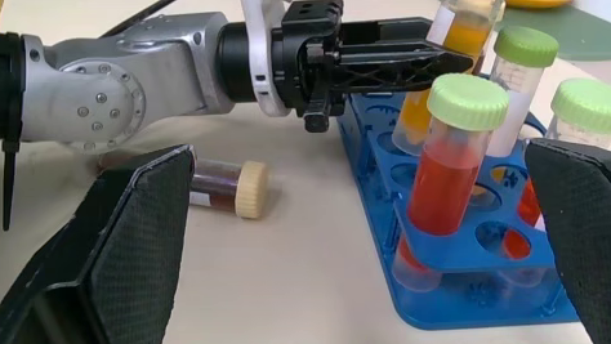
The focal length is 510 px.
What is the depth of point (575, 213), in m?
0.085
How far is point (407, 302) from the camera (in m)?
0.256
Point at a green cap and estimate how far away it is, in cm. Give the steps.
Location: (465, 102)
Edges: (430, 91), (506, 114)
Size in pixels = √((506 - 430)² + (114 - 91)²) = 79 px
Physical size ≈ 3.1 cm
Distance = focal length × physical size / size in pixels = 510 × 3.1 / 79 = 20.0 cm
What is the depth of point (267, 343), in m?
0.236
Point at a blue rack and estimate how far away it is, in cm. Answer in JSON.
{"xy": [487, 289], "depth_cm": 26.1}
